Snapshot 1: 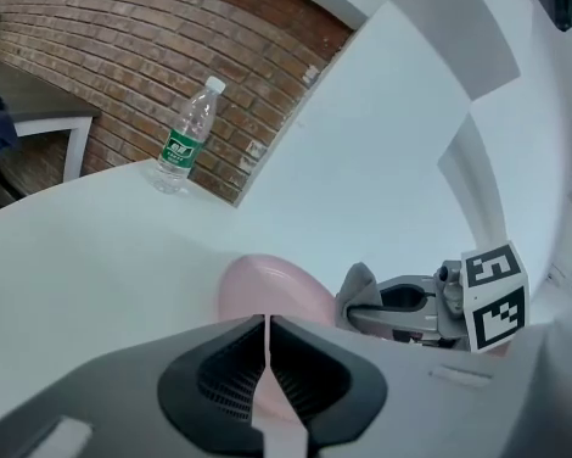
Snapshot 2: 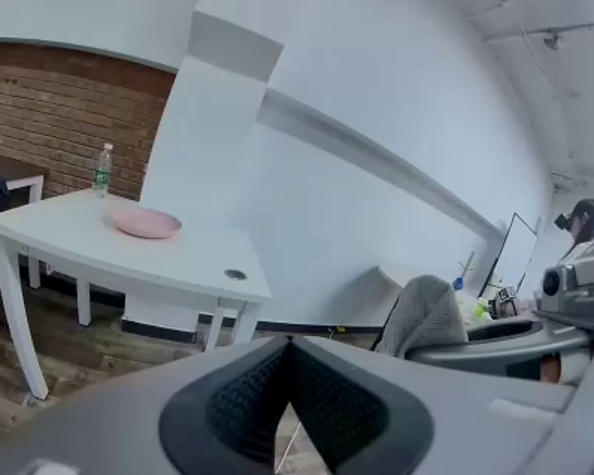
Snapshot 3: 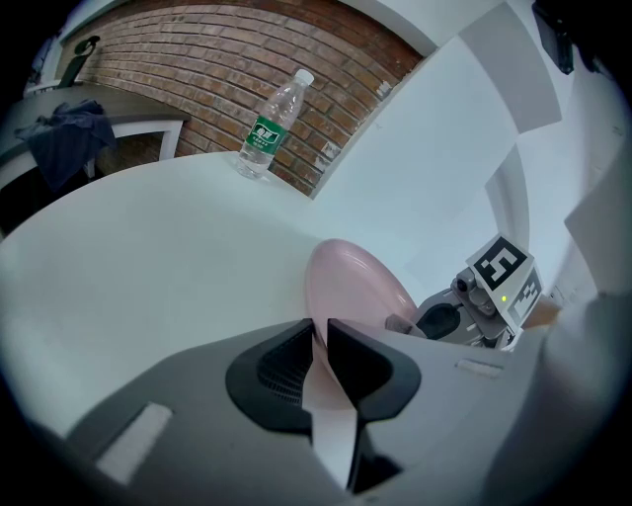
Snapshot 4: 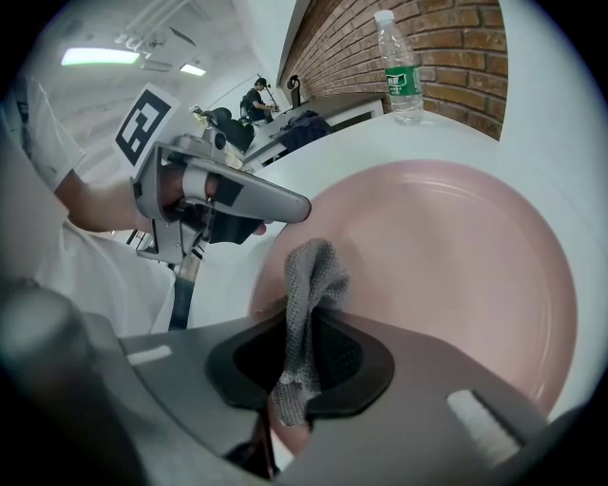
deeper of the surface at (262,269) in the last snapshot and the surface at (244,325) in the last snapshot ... the surface at (262,269) in the last snapshot
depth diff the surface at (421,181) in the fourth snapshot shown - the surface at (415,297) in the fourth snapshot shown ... 1.2 inches
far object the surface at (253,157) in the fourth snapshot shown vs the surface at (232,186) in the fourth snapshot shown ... the surface at (253,157) in the fourth snapshot shown
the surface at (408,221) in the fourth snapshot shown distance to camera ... 4.6 inches
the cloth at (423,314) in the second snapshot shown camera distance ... 5.0 inches
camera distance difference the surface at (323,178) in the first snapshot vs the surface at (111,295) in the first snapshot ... 13.1 inches
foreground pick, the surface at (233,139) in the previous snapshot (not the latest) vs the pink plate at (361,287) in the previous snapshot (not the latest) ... the pink plate at (361,287) in the previous snapshot (not the latest)
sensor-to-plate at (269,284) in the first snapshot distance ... 11.3 inches
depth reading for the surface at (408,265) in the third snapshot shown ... 20.4 inches
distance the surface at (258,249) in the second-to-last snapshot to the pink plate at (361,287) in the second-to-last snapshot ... 6.6 inches
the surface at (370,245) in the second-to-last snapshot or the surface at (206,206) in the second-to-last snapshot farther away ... the surface at (370,245) in the second-to-last snapshot
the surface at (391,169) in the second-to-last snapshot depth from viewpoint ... 13.6 inches
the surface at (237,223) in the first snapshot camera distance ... 16.0 inches
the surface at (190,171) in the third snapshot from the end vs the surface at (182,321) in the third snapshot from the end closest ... the surface at (190,171) in the third snapshot from the end
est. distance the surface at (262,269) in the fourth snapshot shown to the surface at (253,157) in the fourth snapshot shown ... 28.3 inches
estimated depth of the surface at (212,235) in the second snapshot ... 34.2 inches
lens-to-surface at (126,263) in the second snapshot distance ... 17.4 inches
